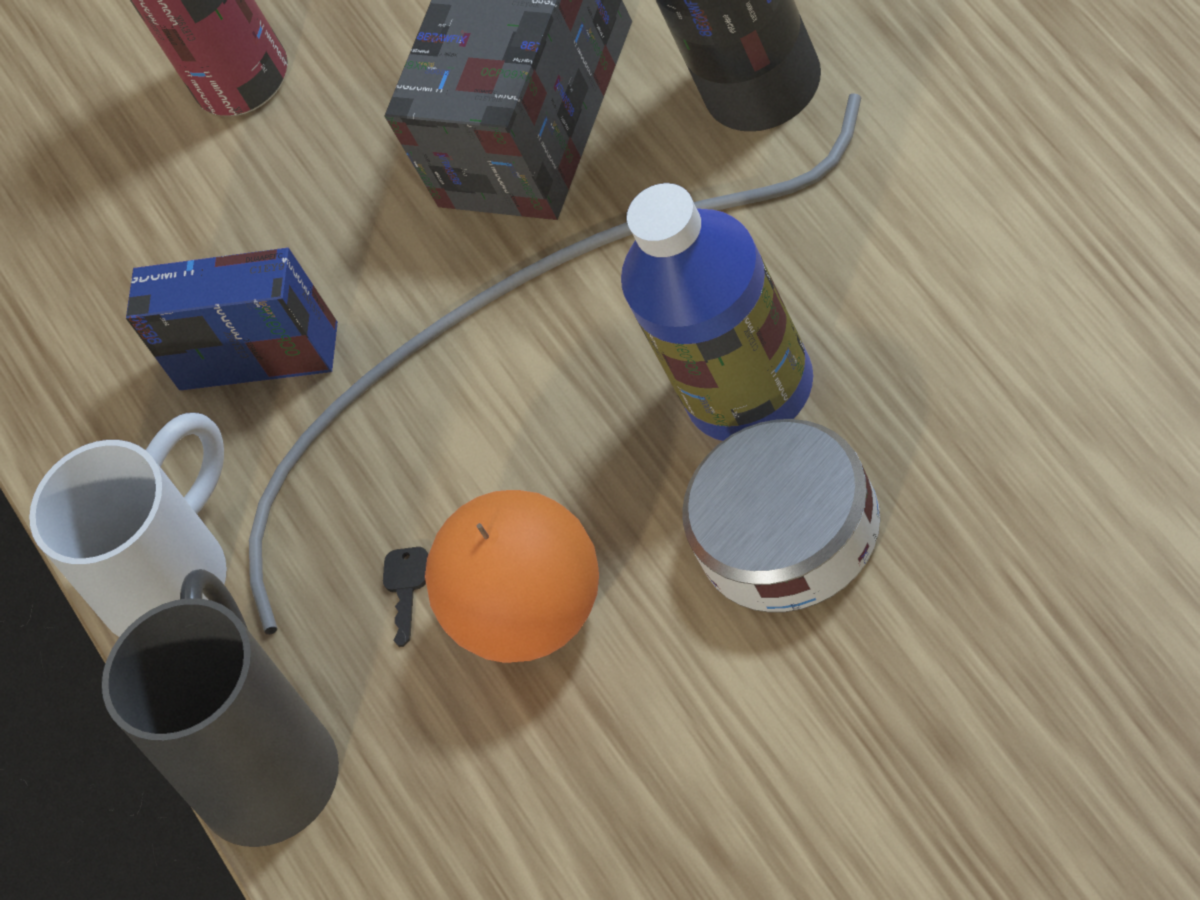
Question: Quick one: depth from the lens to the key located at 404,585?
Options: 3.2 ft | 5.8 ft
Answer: 5.8 ft

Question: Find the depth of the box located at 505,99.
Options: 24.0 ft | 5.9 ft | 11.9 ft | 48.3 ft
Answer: 5.9 ft

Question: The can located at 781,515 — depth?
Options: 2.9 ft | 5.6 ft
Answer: 5.6 ft

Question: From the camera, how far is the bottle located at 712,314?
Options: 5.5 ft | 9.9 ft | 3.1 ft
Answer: 5.5 ft

